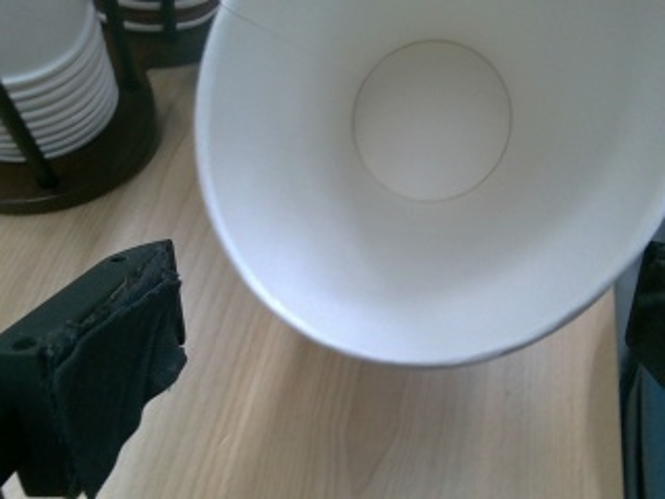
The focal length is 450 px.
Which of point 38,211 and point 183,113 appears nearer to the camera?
point 38,211

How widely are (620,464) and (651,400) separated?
0.117 ft

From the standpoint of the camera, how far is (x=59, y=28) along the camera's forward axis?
0.549ft

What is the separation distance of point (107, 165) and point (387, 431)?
0.565 feet

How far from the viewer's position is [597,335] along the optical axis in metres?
0.236

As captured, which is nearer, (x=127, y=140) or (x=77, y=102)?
(x=77, y=102)

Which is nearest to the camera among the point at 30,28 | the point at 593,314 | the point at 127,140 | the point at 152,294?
the point at 152,294

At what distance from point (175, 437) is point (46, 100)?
0.138 meters

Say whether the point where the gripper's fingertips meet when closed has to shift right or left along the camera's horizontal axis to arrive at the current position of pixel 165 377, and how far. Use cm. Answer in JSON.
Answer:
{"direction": "left", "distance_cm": 4.8}

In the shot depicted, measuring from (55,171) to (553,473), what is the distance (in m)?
0.260

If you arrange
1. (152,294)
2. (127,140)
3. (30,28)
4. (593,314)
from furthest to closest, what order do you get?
(593,314)
(127,140)
(30,28)
(152,294)

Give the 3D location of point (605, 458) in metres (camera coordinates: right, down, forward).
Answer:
(0.131, 0.100, 0.208)

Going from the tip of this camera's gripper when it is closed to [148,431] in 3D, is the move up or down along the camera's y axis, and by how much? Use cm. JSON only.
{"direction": "down", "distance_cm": 6.2}

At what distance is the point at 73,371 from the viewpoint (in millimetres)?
64

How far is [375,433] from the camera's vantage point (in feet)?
0.631

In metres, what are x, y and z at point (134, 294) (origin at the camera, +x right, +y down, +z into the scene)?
(-0.033, 0.008, 0.078)

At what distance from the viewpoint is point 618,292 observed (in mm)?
254

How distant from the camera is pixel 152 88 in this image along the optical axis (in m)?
0.245

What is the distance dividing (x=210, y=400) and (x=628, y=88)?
0.572 feet

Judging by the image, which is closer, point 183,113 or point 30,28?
point 30,28

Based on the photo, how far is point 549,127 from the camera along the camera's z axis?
110 millimetres

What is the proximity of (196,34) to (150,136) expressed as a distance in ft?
0.224

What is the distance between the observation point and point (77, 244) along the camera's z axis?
0.202 metres

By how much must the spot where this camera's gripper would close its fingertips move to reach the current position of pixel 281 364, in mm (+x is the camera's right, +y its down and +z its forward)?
(-38, 42, 84)

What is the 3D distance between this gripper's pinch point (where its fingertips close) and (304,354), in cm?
10.0

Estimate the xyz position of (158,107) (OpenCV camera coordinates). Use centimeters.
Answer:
(-9.0, -7.5, 24.1)

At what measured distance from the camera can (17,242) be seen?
0.197m
